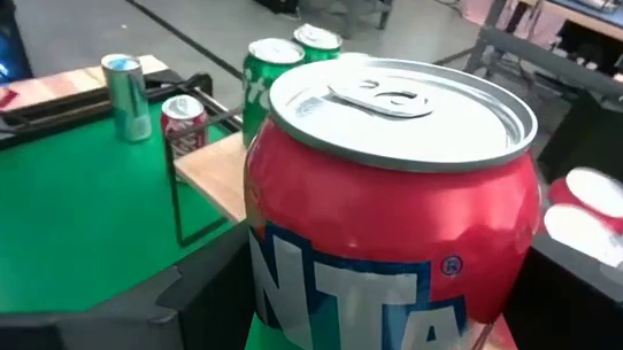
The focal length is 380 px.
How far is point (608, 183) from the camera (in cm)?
31.7
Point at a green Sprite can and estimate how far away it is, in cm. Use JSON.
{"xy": [320, 41], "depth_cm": 41.7}
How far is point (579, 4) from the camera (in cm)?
235.7
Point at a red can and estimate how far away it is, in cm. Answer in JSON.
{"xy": [391, 185], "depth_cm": 6.3}
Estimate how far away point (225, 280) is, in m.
0.076
